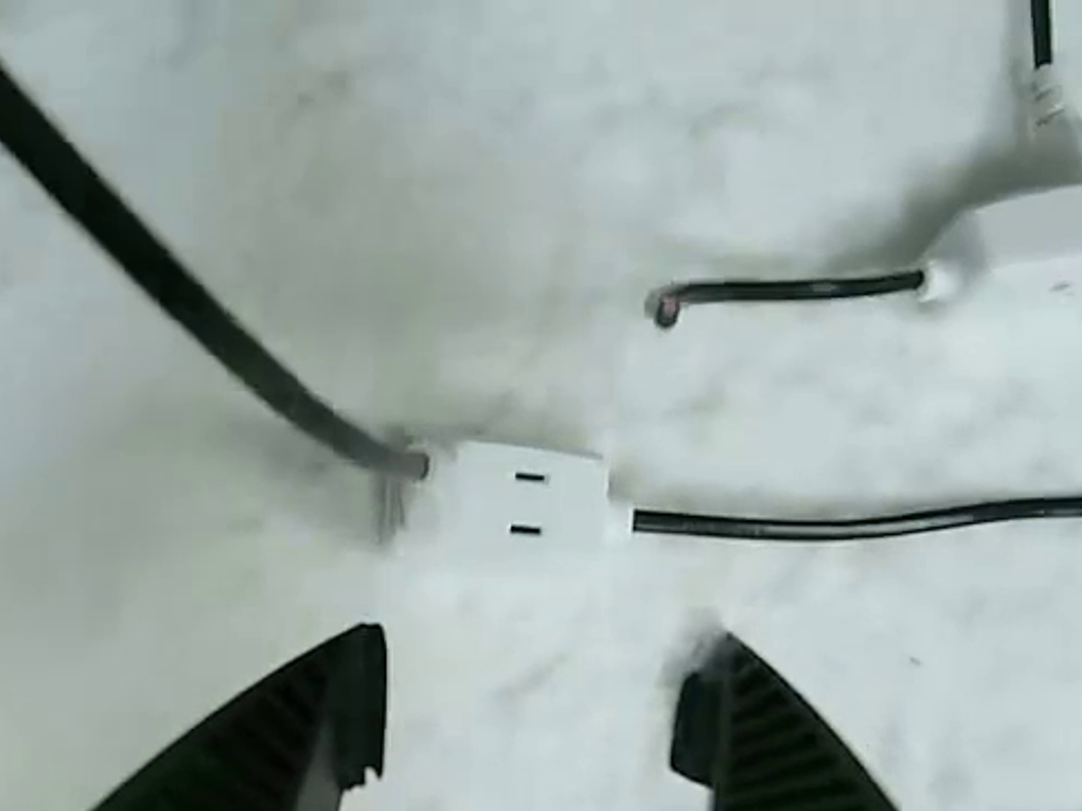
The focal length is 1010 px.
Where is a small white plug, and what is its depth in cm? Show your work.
Location: (492, 498)
Edge pixels: (383, 497), (607, 497)
Size in pixels = 607 − 383 = 224 px
Real size ≈ 5.3 cm
Distance from the camera = focal length × real size / size in pixels = 1010 × 5.3 / 224 = 23.9 cm
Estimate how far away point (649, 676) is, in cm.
23.9
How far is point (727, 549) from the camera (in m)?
0.24
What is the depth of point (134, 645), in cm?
22.9
